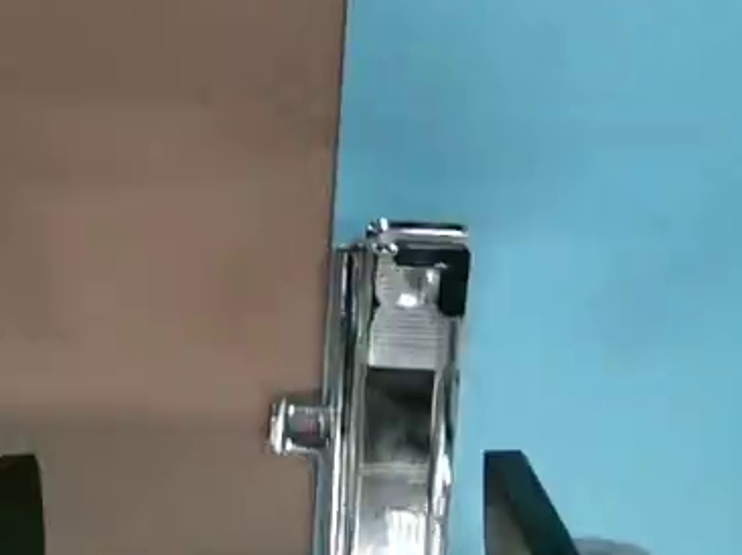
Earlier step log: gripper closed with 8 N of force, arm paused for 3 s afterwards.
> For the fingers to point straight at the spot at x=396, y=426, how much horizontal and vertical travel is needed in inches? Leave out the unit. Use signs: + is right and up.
[+1.0, +0.0]
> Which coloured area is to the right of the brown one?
A light blue area is directly to the right of the brown one.
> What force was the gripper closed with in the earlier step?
8 N
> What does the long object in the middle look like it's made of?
Shiny metal, maybe chromed
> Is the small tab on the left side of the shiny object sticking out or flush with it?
It's sticking out from the side.
